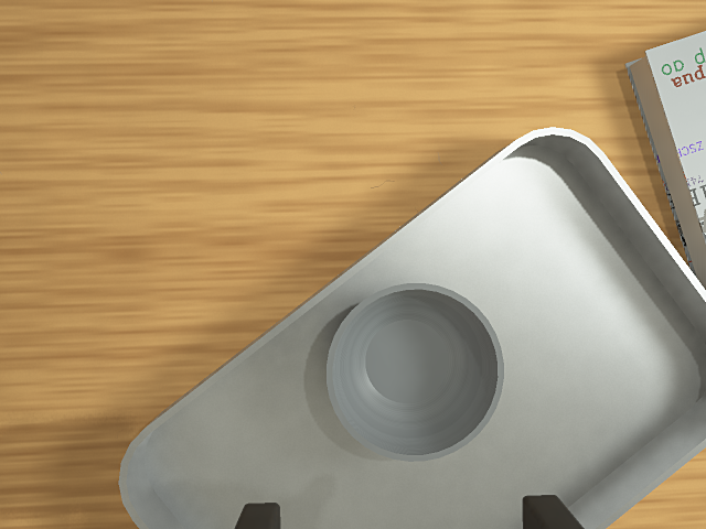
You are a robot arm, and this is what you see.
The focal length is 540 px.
[request] Up or down from the gripper's aim in the wrist cam: how far to the bowl located at (415,371) (cm)?
[reply] up 0.5 centimetres
[request] For alignment with the spot at (413,357), how should the TCP move sideways and vertically in the tool frame (cm)?
[reply] right 1.9 centimetres, then up 1.3 centimetres
[request] Figure out the distance from the fingertips to the tray located at (562,335).
A) 18.3 centimetres
B) 12.1 centimetres
[reply] A)
[request] what's the forward distance to the bowl located at (415,371) from the fingertips along the tool axis
A) 3.5 centimetres
B) 7.1 centimetres
C) 14.4 centimetres
[reply] C)
[request] Along the line the hand is pointing, how far ahead of the fingertips does the spot at (413,357) lie?
A) 23.7 centimetres
B) 14.4 centimetres
C) 39.0 centimetres
[reply] B)
[request] The spot at (345,205) or the spot at (201,3) — which is the hand nearer to?
A) the spot at (201,3)
B) the spot at (345,205)
[reply] B)
